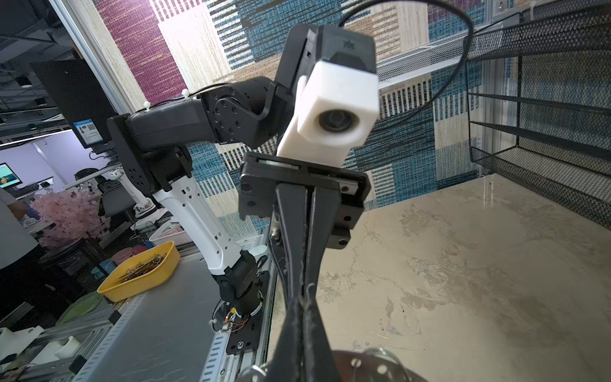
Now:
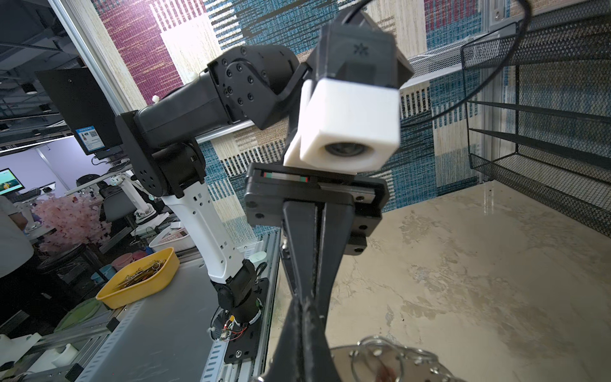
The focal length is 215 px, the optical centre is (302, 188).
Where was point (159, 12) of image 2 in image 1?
[156, 2]
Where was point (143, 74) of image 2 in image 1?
[141, 65]
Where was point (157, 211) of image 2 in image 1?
[156, 206]
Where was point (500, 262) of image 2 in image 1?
[500, 254]
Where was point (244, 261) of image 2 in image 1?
[242, 251]
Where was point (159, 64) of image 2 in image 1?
[157, 55]
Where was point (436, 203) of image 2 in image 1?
[436, 197]
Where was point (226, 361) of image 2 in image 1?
[228, 352]
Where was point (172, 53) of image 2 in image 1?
[170, 44]
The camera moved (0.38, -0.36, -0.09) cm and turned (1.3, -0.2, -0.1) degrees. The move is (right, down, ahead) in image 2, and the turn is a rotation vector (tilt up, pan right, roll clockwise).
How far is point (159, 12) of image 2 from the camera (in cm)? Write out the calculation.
Match in image 1: (156, 2)
Lens distortion: small, but non-square pixels can throw off triangulation
Depth ≈ 55.9 cm
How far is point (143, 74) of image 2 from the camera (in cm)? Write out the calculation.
Match in image 1: (141, 65)
Lens distortion: small, but non-square pixels can throw off triangulation
Depth ≈ 61.6 cm
